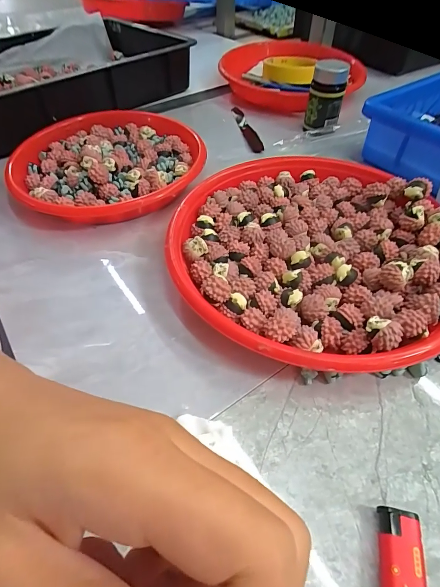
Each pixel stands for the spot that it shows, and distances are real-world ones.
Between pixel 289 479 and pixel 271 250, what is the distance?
16.1 cm

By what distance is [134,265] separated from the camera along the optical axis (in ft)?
0.954

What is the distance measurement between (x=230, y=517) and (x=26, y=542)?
0.158 ft

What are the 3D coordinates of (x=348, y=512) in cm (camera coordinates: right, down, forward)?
(6.6, 11.2, 17.3)

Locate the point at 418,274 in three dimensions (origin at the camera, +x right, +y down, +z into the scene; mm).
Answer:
(141, -13, 240)

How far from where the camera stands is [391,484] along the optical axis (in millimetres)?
181

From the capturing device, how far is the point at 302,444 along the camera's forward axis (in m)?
0.194

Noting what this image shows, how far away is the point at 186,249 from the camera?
0.265 m

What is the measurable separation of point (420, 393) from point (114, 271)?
242mm

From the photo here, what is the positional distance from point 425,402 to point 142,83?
55.1cm

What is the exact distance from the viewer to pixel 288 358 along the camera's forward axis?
0.659 ft

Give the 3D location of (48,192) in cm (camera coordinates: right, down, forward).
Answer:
(-16.6, -9.7, 32.6)

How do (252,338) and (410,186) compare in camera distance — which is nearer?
(252,338)

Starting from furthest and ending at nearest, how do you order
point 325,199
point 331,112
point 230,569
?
point 331,112, point 325,199, point 230,569

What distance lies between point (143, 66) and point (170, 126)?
0.145 m

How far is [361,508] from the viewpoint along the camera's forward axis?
174 millimetres

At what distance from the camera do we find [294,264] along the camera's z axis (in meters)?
0.266

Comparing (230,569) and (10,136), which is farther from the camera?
(10,136)

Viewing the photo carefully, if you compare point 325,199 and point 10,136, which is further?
point 10,136

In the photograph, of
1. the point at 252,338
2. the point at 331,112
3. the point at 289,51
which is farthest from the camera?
the point at 289,51

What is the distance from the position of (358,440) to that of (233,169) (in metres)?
0.263

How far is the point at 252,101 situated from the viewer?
49.9 centimetres

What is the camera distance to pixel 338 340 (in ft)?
0.729
